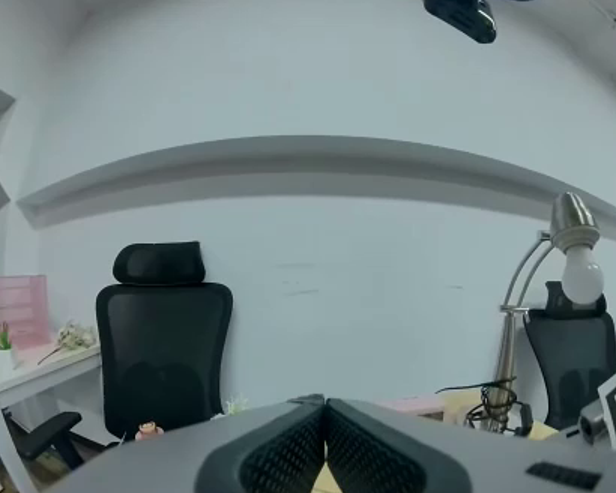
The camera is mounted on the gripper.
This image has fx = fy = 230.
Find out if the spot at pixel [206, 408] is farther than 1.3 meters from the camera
nope
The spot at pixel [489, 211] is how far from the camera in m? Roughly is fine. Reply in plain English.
0.81 meters or so.
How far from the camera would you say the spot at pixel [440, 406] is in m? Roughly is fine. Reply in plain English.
Roughly 0.27 meters from the viewpoint.
